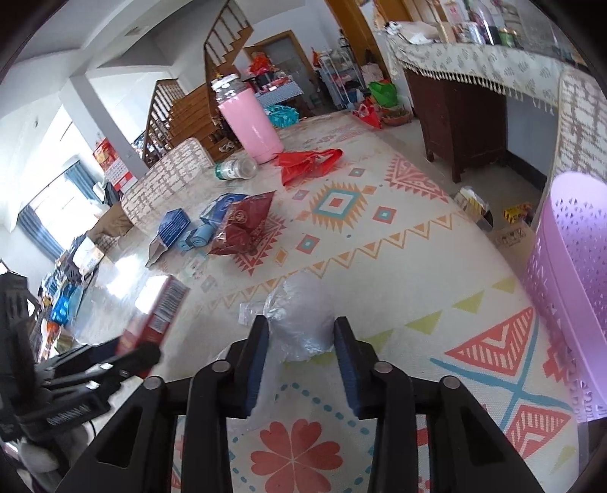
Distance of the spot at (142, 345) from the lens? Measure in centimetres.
13.8
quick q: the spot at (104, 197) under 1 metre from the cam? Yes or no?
no
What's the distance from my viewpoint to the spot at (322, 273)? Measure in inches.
6.9
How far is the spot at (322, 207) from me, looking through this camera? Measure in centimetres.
23.3
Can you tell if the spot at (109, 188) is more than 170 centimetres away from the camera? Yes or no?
yes
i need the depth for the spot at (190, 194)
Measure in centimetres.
52.8
